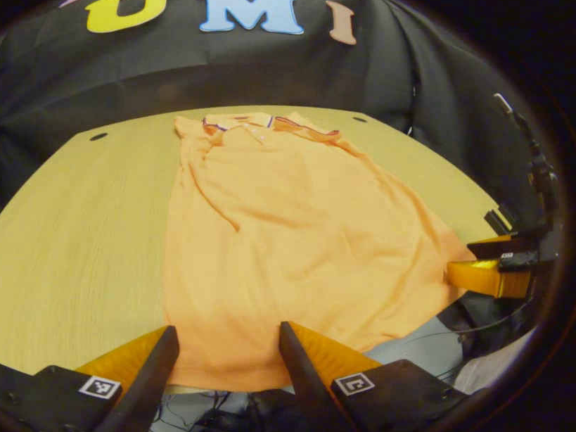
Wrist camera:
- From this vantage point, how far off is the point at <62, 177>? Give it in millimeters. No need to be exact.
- 271 mm
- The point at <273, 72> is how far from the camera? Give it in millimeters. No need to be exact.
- 666 mm
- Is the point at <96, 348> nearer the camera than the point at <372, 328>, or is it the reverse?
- the point at <96, 348>
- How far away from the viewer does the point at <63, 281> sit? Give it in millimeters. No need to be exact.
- 131 mm
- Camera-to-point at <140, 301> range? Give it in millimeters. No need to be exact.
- 145 mm
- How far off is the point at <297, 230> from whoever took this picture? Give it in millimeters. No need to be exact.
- 234 mm
